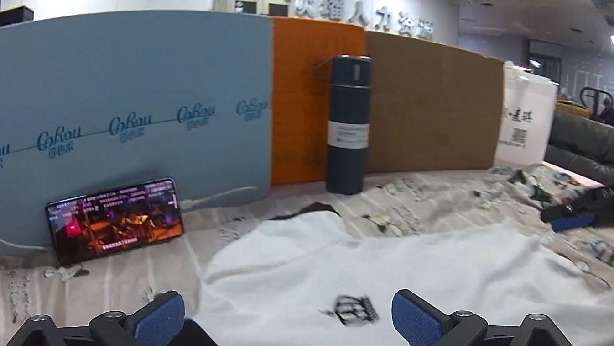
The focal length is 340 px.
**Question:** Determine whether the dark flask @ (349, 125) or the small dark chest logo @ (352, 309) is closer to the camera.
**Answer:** The small dark chest logo is nearer.

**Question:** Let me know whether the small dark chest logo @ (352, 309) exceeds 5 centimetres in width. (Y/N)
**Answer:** N.

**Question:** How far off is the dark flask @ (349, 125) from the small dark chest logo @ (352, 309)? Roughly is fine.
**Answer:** Looks like 32 centimetres.

